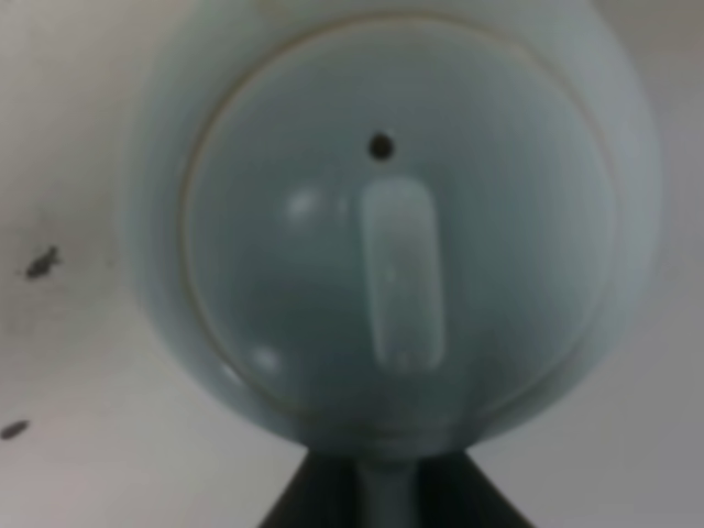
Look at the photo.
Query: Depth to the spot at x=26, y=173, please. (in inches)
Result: About 6.8 in
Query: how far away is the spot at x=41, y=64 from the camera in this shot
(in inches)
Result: About 6.2 in
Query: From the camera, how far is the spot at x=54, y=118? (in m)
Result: About 0.169 m
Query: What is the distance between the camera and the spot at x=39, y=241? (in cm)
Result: About 18.9 cm
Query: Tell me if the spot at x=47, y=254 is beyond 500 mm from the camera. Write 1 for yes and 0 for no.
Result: 0
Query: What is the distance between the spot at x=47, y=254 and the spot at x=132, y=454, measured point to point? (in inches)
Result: About 4.9 in
